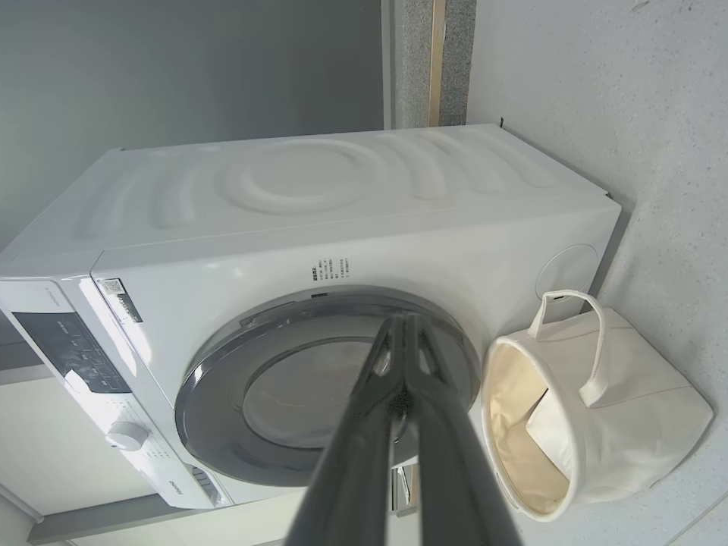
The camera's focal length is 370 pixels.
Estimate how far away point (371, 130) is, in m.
1.233
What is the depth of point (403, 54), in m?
1.035
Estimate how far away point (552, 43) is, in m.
0.673
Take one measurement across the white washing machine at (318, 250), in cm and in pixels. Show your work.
Physical size ≈ 81.9 cm
Opposite edges: (111, 445), (450, 127)
Apparent size = √((450 − 111)² + (445 − 127)²) = 465 px
